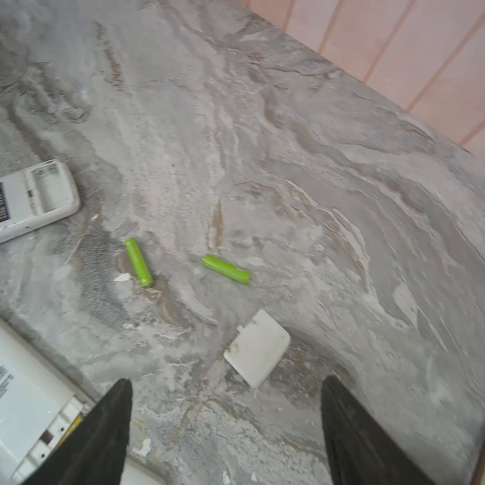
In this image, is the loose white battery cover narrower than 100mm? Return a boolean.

True

